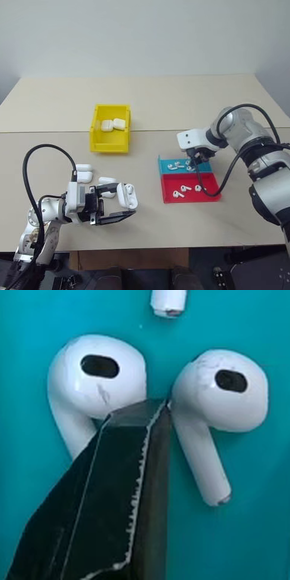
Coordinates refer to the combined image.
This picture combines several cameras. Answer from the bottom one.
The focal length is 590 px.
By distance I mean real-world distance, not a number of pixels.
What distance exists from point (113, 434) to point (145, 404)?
14 millimetres

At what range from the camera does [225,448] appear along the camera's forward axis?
4.24 inches

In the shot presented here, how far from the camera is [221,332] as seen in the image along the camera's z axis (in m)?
0.102

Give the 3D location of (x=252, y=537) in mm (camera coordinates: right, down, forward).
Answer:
(21, 20, 113)

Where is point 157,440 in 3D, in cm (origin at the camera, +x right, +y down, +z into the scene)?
(0.2, 0.1, 8.8)

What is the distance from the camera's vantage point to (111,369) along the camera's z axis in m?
0.097

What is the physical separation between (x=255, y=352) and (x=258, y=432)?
1.5 centimetres

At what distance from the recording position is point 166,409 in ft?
0.326

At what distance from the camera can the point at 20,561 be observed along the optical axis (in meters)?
0.068

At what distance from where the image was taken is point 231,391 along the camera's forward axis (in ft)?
0.319

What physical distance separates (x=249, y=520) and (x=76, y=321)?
4.9 cm

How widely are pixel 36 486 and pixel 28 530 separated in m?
0.042

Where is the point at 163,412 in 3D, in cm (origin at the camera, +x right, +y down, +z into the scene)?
(0.3, -0.4, 9.8)

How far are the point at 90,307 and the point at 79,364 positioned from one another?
0.011 m

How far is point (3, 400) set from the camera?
0.105 metres

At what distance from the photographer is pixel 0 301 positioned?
3.94 inches

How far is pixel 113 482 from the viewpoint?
7.3 centimetres
